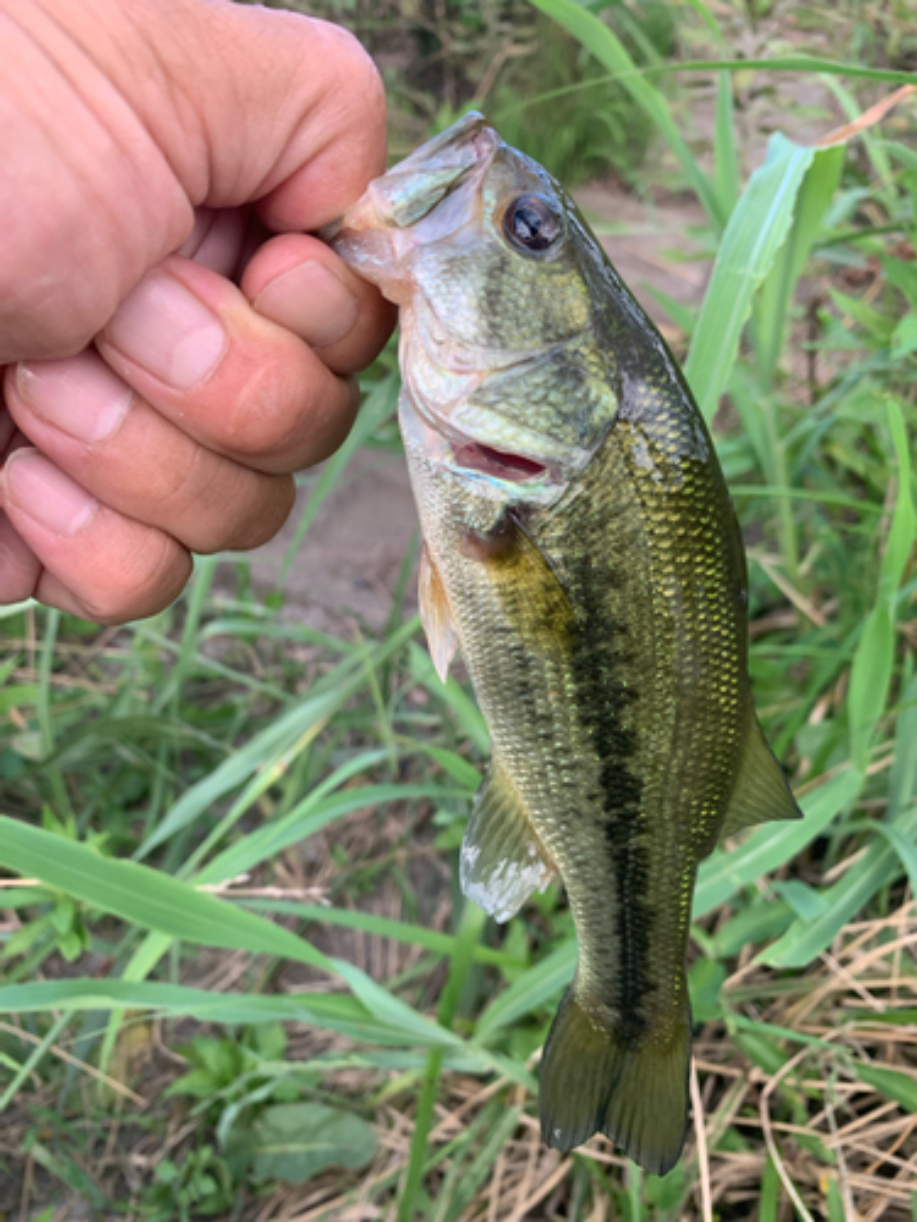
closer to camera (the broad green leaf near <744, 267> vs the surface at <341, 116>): the surface at <341, 116>
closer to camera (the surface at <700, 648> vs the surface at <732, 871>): the surface at <700, 648>
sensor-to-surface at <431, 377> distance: 20.7 cm
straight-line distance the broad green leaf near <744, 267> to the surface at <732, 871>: 16.6 cm
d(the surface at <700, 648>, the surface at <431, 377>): 8.4 cm
